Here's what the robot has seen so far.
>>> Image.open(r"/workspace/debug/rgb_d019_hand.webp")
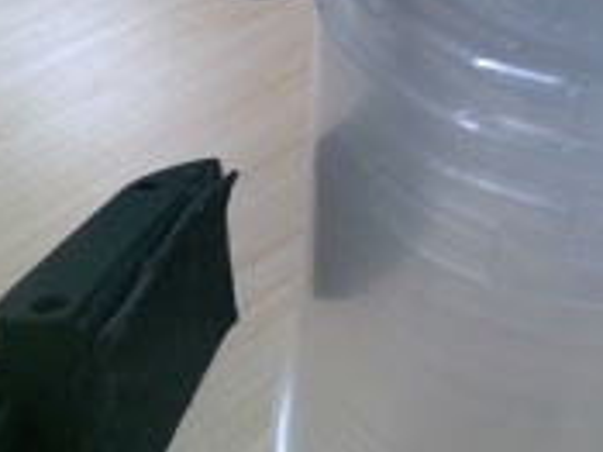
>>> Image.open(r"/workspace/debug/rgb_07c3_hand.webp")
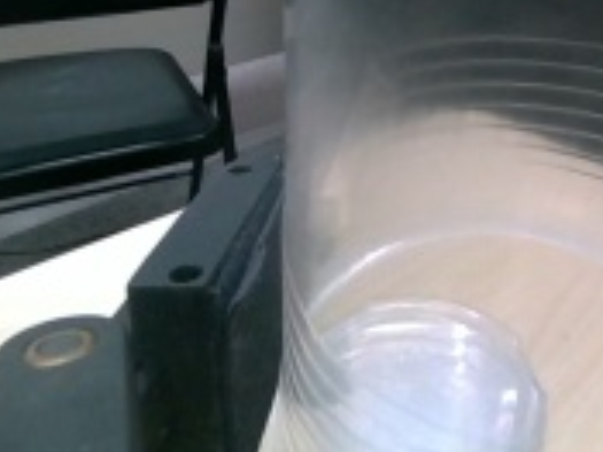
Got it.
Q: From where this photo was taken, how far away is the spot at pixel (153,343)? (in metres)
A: 0.076
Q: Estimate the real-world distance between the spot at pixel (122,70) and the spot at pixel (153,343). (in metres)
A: 1.319
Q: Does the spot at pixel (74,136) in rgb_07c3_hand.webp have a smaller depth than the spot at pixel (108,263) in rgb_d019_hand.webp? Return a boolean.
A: false
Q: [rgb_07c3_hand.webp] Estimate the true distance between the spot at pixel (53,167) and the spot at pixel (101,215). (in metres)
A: 0.566
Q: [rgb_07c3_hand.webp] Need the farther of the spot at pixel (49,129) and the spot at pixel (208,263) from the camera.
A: spot at pixel (49,129)
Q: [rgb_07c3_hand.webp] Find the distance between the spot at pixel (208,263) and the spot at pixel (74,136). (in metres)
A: 1.116
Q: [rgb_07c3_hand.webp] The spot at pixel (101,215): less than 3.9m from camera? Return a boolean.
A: true
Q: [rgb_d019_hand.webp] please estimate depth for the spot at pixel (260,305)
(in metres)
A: 0.262
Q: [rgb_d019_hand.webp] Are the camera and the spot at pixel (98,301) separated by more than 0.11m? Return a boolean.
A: false
